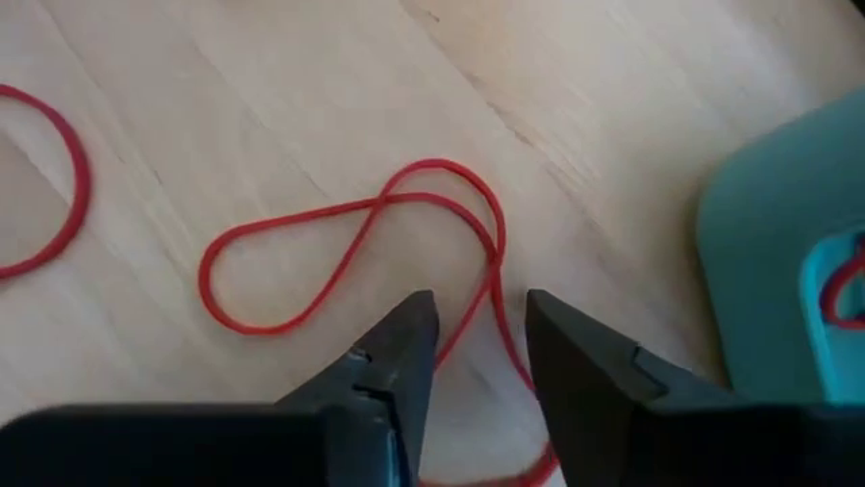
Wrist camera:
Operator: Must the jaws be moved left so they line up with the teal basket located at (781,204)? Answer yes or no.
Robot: No.
